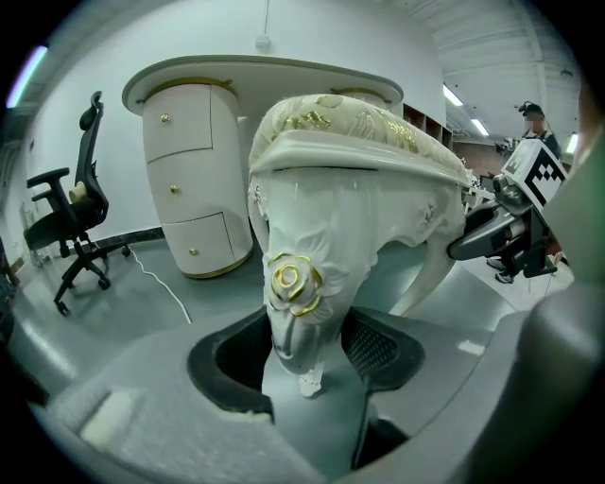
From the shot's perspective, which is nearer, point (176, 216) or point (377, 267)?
point (176, 216)

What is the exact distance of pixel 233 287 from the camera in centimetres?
50.5

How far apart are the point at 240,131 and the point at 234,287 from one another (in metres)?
0.89

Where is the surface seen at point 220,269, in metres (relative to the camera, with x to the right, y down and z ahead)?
(-0.355, 0.129, 0.553)

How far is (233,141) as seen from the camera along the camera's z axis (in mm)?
453

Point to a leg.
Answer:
(297,283)

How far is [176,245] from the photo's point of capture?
1.462 ft

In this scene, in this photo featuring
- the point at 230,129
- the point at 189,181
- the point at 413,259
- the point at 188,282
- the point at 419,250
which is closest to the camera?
the point at 189,181

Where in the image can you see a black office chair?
(71,227)

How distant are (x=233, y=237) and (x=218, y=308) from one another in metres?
0.28

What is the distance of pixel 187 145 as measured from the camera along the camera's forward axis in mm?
316

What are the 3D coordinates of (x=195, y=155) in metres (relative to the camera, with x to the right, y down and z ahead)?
(-0.340, -0.265, 0.344)

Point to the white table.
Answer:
(265, 71)

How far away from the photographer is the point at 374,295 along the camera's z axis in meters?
0.47

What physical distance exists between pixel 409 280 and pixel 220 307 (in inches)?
29.15

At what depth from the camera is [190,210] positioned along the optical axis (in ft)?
1.33

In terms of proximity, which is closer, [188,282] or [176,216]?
[176,216]

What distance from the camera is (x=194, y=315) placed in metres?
0.37

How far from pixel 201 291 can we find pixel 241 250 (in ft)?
0.80

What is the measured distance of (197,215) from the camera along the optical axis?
1.392 feet
